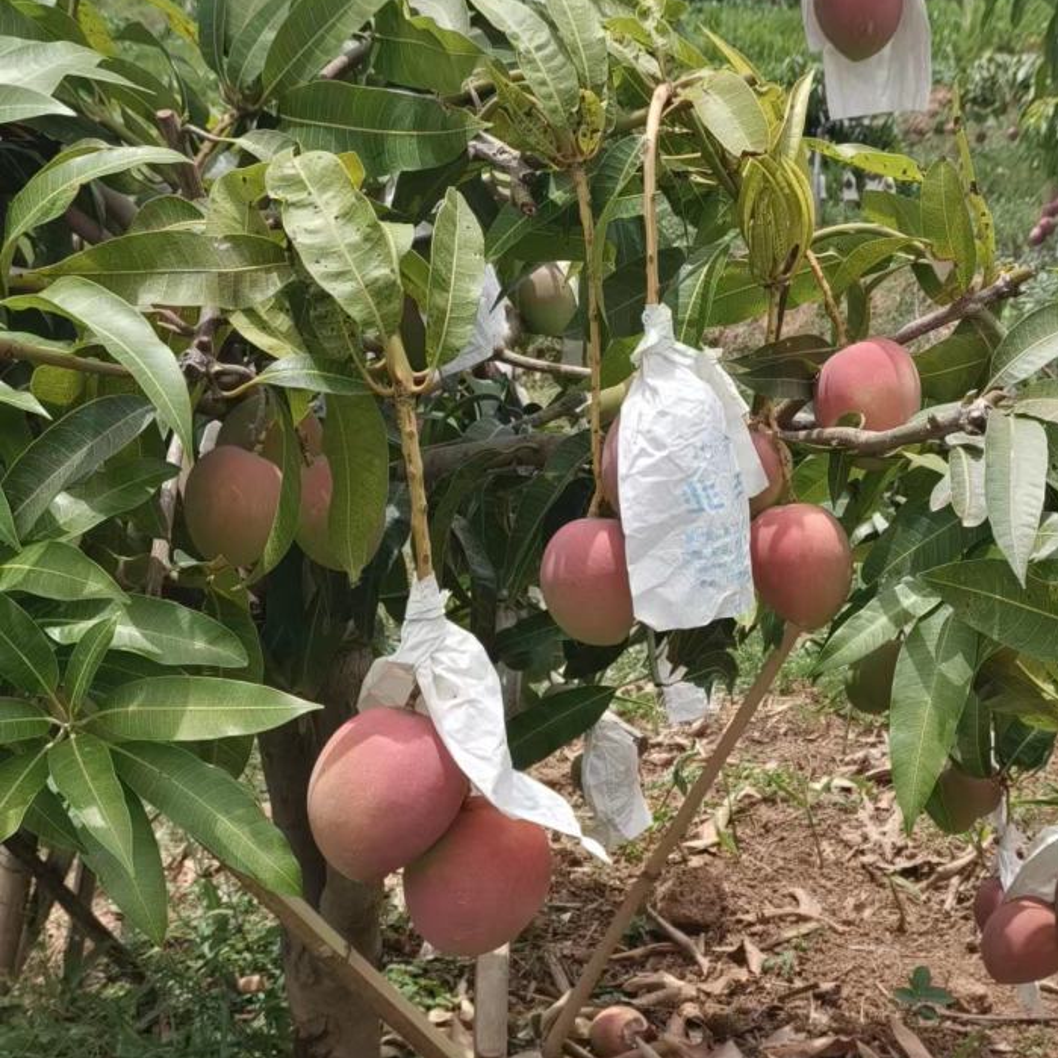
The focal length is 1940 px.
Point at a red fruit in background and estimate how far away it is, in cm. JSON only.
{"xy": [382, 792], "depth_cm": 110.5}
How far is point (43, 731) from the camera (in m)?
1.157
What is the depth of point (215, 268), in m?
1.177
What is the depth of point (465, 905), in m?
1.161
